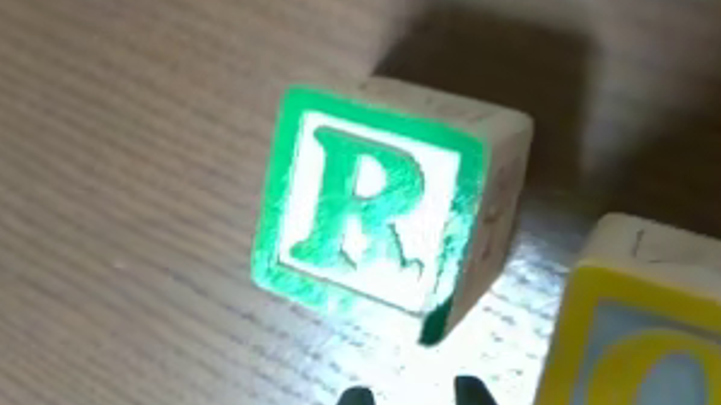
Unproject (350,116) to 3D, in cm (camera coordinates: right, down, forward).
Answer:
(-0.1, -1.1, 10.3)

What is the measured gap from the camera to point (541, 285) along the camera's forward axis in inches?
5.03

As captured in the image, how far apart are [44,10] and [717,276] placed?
0.439 feet

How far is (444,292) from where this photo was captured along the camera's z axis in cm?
10.2

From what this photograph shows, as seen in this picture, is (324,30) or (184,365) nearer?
(324,30)

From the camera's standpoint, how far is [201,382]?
0.159 meters

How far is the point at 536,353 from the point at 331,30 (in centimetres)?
6.5

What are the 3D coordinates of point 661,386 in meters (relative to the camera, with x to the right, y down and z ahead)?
(0.036, 0.022, 0.093)

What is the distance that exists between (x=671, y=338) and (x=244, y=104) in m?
0.085

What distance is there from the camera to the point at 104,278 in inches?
6.47

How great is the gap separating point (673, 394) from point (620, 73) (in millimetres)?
49

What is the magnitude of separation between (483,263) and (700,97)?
4.1cm

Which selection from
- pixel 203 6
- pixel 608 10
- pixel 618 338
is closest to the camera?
pixel 618 338

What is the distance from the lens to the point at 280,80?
140mm

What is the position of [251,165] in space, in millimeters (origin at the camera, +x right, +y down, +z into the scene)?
(-20, -7, 146)

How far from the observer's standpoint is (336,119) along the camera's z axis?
104 millimetres

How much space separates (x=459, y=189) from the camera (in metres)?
0.099

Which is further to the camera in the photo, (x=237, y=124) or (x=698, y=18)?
(x=237, y=124)

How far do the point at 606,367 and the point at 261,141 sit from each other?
0.075 m

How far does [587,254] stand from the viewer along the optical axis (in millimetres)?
98

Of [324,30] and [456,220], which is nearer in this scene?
[456,220]

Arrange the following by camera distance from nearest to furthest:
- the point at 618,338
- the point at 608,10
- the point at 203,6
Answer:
the point at 618,338, the point at 608,10, the point at 203,6

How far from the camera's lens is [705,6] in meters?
0.110
